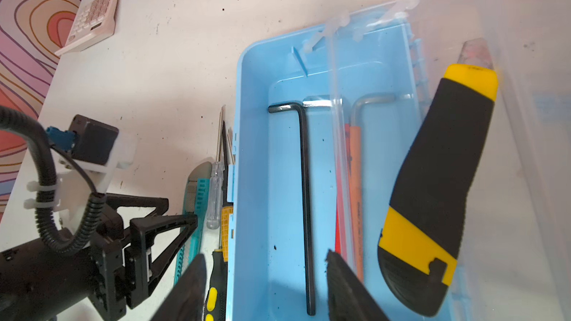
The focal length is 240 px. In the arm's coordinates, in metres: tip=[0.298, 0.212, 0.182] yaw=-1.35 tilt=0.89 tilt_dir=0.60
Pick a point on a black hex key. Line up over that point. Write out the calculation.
Black hex key: at (306, 192)
Going straight down, the gripper lands at: (330, 236)
Error right in the image ≈ -0.021 m
Error up in the image ≈ 0.040 m
Image right, in the arm's axes = (cos(yaw), sin(yaw)) = (cos(-1.35), sin(-1.35)) = (0.219, -0.976)
Image up, in the arm's axes = (-sin(yaw), cos(yaw)) = (0.976, 0.219)
Move = error right × image right + error up × image up = -0.021 × (0.219, -0.976) + 0.040 × (0.976, 0.219) = (0.034, 0.029) m
New position = tip + move = (0.298, 0.212) + (0.034, 0.029) = (0.332, 0.241) m
Distance to move = √(0.034² + 0.029²) = 0.045 m
Already lined up (within 0.02 m)? 0.045 ≥ 0.02, so no
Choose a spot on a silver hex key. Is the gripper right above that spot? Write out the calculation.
Silver hex key: at (372, 98)
Going straight down, the gripper lands at: (330, 236)
Error right in the image ≈ 0.056 m
Error up in the image ≈ 0.126 m
Image right, in the arm's axes = (cos(yaw), sin(yaw)) = (cos(-1.35), sin(-1.35)) = (0.219, -0.976)
Image up, in the arm's axes = (-sin(yaw), cos(yaw)) = (0.976, 0.219)
Move = error right × image right + error up × image up = 0.056 × (0.219, -0.976) + 0.126 × (0.976, 0.219) = (0.135, -0.027) m
New position = tip + move = (0.298, 0.212) + (0.135, -0.027) = (0.433, 0.185) m
Distance to move = √(0.135² + (-0.027)²) = 0.138 m
Lined up (within 0.02 m)? 0.138 ≥ 0.02, so no
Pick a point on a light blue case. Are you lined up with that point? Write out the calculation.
Light blue case: at (252, 174)
Going straight down, the gripper lands at: (330, 236)
Error right in the image ≈ -0.065 m
Error up in the image ≈ 0.056 m
Image right, in the arm's axes = (cos(yaw), sin(yaw)) = (cos(-1.35), sin(-1.35)) = (0.219, -0.976)
Image up, in the arm's axes = (-sin(yaw), cos(yaw)) = (0.976, 0.219)
Move = error right × image right + error up × image up = -0.065 × (0.219, -0.976) + 0.056 × (0.976, 0.219) = (0.040, 0.076) m
New position = tip + move = (0.298, 0.212) + (0.040, 0.076) = (0.338, 0.288) m
Distance to move = √(0.040² + 0.076²) = 0.086 m
Lined up (within 0.02 m)? 0.086 ≥ 0.02, so no
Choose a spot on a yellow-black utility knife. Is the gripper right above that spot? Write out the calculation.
Yellow-black utility knife: at (443, 174)
Going straight down, the gripper lands at: (330, 236)
Error right in the image ≈ 0.083 m
Error up in the image ≈ 0.039 m
Image right, in the arm's axes = (cos(yaw), sin(yaw)) = (cos(-1.35), sin(-1.35)) = (0.219, -0.976)
Image up, in the arm's axes = (-sin(yaw), cos(yaw)) = (0.976, 0.219)
Move = error right × image right + error up × image up = 0.083 × (0.219, -0.976) + 0.039 × (0.976, 0.219) = (0.056, -0.072) m
New position = tip + move = (0.298, 0.212) + (0.056, -0.072) = (0.354, 0.140) m
Distance to move = √(0.056² + (-0.072)²) = 0.091 m
Lined up (within 0.02 m)? 0.091 ≥ 0.02, so no
